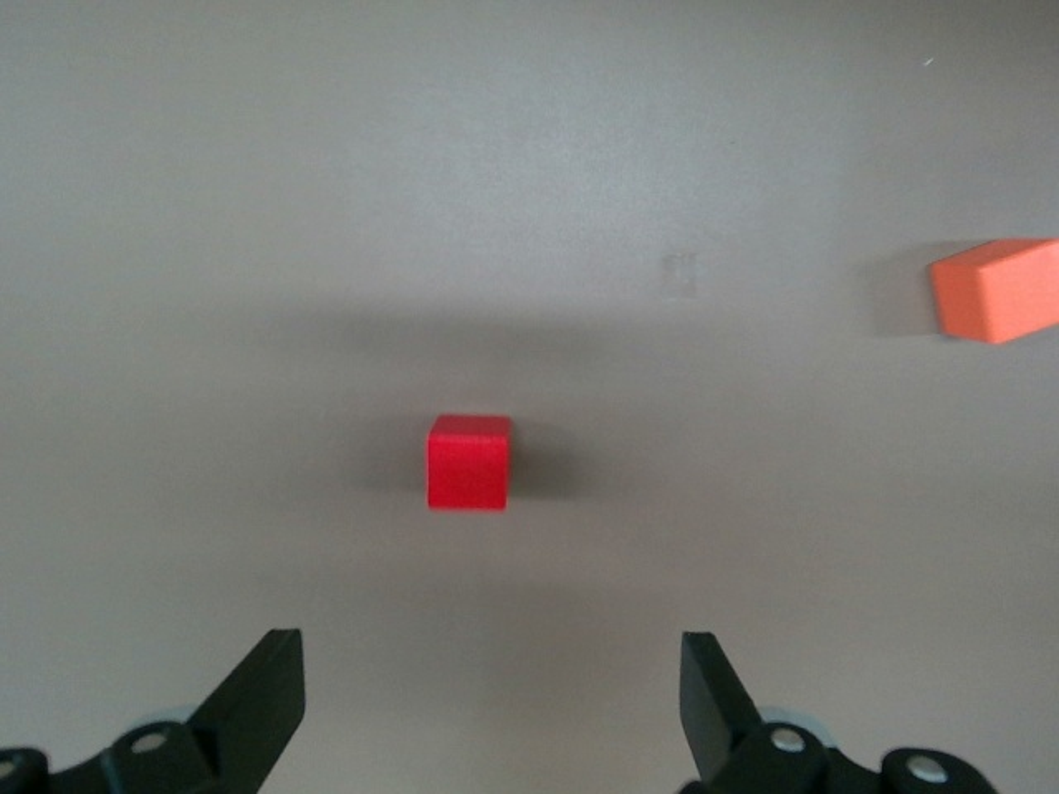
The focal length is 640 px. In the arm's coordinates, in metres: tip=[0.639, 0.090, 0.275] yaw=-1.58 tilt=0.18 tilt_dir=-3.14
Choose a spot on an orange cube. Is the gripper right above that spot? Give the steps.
Orange cube: at (998, 288)
Spot straight below the gripper: (517, 385)
Offset right in the image ≈ 0.284 m
Offset up in the image ≈ 0.065 m
Image right, in the arm's axes = (cos(yaw), sin(yaw)) = (cos(-1.58), sin(-1.58)) = (-0.009, -1.000)
Image up, in the arm's axes = (-sin(yaw), cos(yaw)) = (1.000, -0.009)
Move = offset right · image right + offset up · image up = 0.284 · (-0.009, -1.000) + 0.065 · (1.000, -0.009) = (0.062, -0.285) m
Goal = tip + move = (0.639, 0.090) + (0.062, -0.285) = (0.701, -0.195) m
Distance to move = √(0.062² + (-0.285)²) = 0.292 m
Lined up (within 0.02 m)? 0.292 ≥ 0.02, so no
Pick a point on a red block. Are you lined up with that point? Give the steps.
Red block: at (469, 447)
Spot straight below the gripper: (517, 385)
Offset right in the image ≈ -0.030 m
Offset up in the image ≈ -0.025 m
Image right, in the arm's axes = (cos(yaw), sin(yaw)) = (cos(-1.58), sin(-1.58)) = (-0.009, -1.000)
Image up, in the arm's axes = (-sin(yaw), cos(yaw)) = (1.000, -0.009)
Move = offset right · image right + offset up · image up = -0.030 · (-0.009, -1.000) + (-0.025) · (1.000, -0.009) = (-0.025, 0.030) m
Goal = tip + move = (0.639, 0.090) + (-0.025, 0.030) = (0.614, 0.120) m
Distance to move = √((-0.025)² + 0.030²) = 0.039 m
Lined up (within 0.02 m)? 0.039 ≥ 0.02, so no
